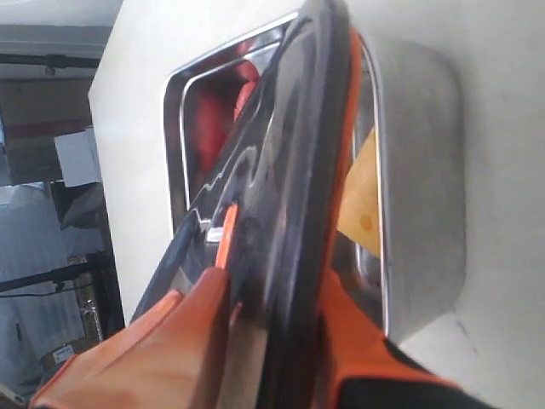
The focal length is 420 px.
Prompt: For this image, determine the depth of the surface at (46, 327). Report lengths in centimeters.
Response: About 202.0 centimeters

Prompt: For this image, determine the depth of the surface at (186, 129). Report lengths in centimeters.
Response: About 29.7 centimeters

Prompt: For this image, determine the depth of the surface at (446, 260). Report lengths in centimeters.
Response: About 17.9 centimeters

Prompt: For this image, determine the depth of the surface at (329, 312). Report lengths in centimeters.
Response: About 9.1 centimeters

